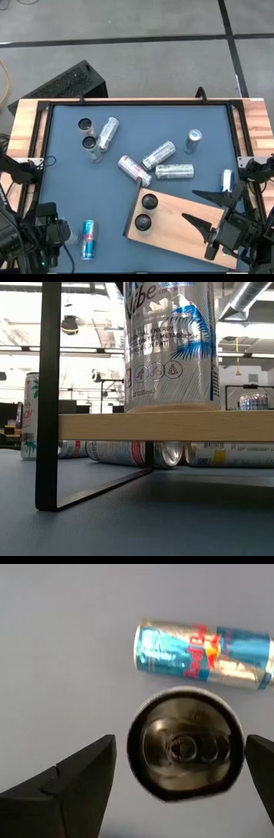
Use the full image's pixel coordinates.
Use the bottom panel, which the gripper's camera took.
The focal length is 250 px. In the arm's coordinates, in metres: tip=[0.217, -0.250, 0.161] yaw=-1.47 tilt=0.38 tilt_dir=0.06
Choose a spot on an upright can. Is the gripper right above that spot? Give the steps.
Upright can: at (184, 745)
Where the gripper would land: (179, 743)
Offset right in the image ≈ 0.002 m
Offset up in the image ≈ 0.000 m
Image right, in the arm's axes = (cos(yaw), sin(yaw)) = (cos(-1.47), sin(-1.47)) = (0.101, -0.995)
Image up, in the arm's axes = (-sin(yaw), cos(yaw)) = (0.995, 0.101)
Move = offset right · image right + offset up · image up = 0.002 · (0.101, -0.995) + 0.000 · (0.995, 0.101) = (0.000, -0.002) m
Goal = tip + move = (0.217, -0.250) + (0.000, -0.002) = (0.217, -0.252) m
Length of the move = √(0.000² + (-0.002)²) = 0.002 m
Lined up (within 0.02 m)? 0.002 < 0.02, so yes
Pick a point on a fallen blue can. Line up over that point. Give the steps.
Fallen blue can: at (212, 654)
Where the gripper would land: (179, 743)
Offset right in the image ≈ 0.039 m
Offset up in the image ≈ 0.065 m
Image right, in the arm's axes = (cos(yaw), sin(yaw)) = (cos(-1.47), sin(-1.47)) = (0.101, -0.995)
Image up, in the arm's axes = (-sin(yaw), cos(yaw)) = (0.995, 0.101)
Move = offset right · image right + offset up · image up = 0.039 · (0.101, -0.995) + 0.065 · (0.995, 0.101) = (0.069, -0.032) m
Goal = tip + move = (0.217, -0.250) + (0.069, -0.032) = (0.286, -0.282) m
Length of the move = √(0.069² + (-0.032)²) = 0.076 m
Lined up before moving (within 0.02 m)? 0.076 ≥ 0.02, so no
